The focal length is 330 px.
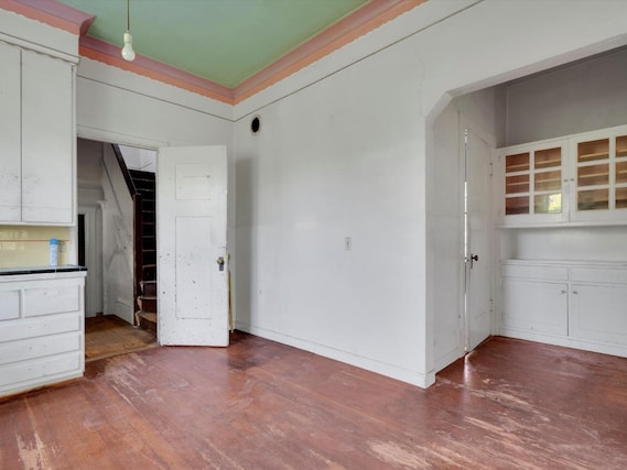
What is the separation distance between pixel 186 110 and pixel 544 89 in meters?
4.22

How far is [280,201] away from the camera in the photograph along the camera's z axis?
3731 mm

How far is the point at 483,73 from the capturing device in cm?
222

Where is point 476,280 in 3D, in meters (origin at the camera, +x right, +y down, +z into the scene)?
(1.76, 0.49, 3.55)

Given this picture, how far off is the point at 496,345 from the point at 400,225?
2.04m

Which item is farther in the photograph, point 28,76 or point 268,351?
point 268,351

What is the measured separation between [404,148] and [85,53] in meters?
3.14

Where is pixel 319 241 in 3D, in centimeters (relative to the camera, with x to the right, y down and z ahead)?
(6, 7, 333)

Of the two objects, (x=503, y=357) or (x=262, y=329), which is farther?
(x=262, y=329)

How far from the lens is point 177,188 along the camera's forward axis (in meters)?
3.66

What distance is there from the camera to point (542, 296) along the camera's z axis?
3.68m

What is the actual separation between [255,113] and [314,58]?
41.7 inches

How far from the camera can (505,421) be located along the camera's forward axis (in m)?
2.11

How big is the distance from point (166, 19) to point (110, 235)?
11.6 ft

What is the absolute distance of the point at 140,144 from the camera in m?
3.60

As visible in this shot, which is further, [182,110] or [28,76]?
[182,110]

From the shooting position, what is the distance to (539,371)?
9.46ft

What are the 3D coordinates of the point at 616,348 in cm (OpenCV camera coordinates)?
(295, 111, 320)

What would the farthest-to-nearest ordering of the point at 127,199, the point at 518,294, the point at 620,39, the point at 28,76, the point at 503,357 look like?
1. the point at 127,199
2. the point at 518,294
3. the point at 503,357
4. the point at 28,76
5. the point at 620,39

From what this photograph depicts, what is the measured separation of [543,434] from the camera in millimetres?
1969

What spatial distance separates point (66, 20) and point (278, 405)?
137 inches

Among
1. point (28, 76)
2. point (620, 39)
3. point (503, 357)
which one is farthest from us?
point (503, 357)

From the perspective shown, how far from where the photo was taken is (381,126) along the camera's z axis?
2.81 m
